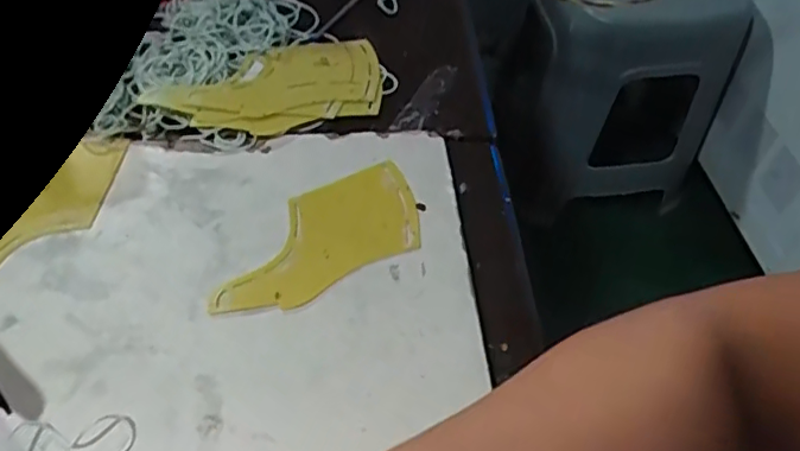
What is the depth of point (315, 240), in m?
0.42
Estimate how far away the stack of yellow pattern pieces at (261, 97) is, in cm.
50.0
